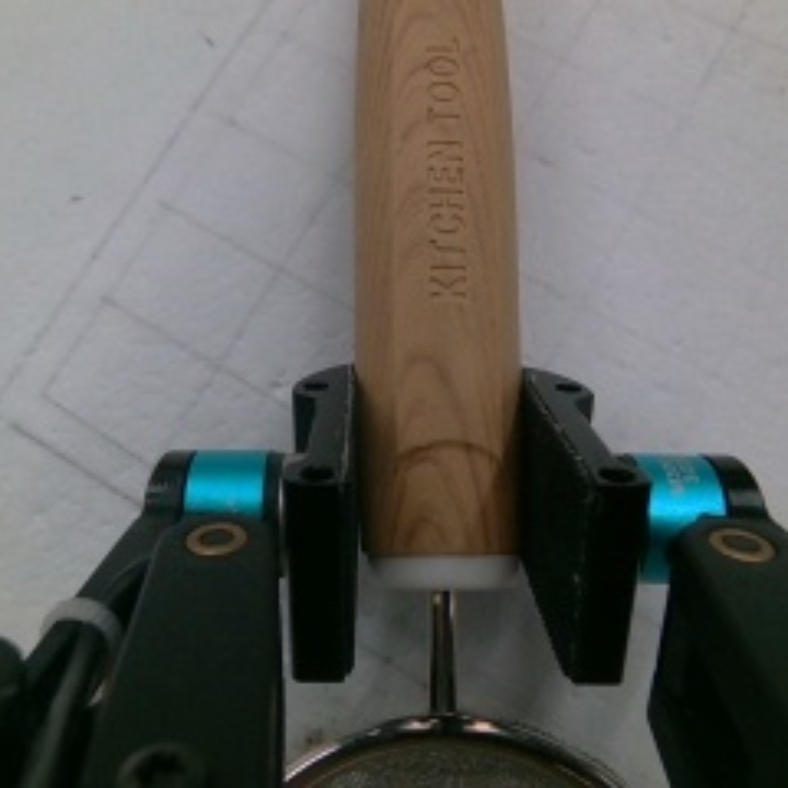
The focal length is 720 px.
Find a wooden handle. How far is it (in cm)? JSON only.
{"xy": [438, 362], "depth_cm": 8.3}
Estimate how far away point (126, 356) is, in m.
0.124
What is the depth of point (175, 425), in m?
0.121
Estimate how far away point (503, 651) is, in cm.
11.0
